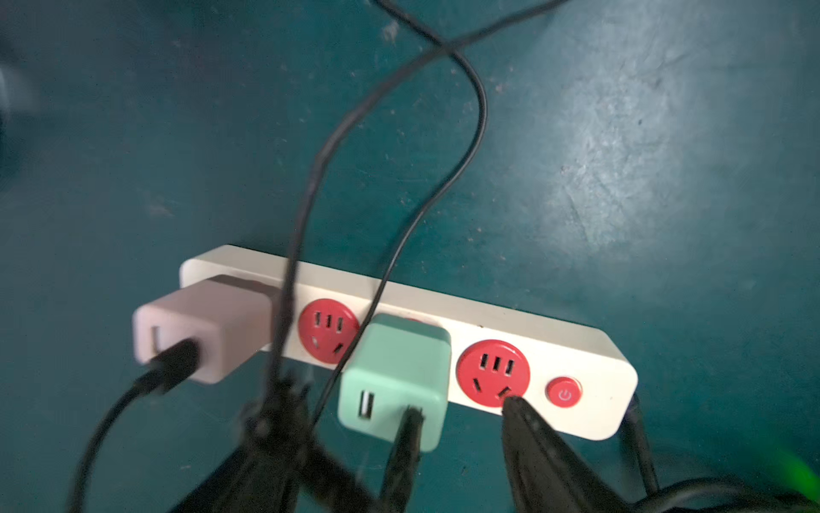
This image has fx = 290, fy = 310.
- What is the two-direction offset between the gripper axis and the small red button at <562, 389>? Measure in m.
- 0.076 metres to the right, 0.032 metres down
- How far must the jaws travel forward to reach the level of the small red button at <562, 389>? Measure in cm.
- 3.4 centimetres
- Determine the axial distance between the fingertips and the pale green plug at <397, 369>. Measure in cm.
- 1.6 centimetres
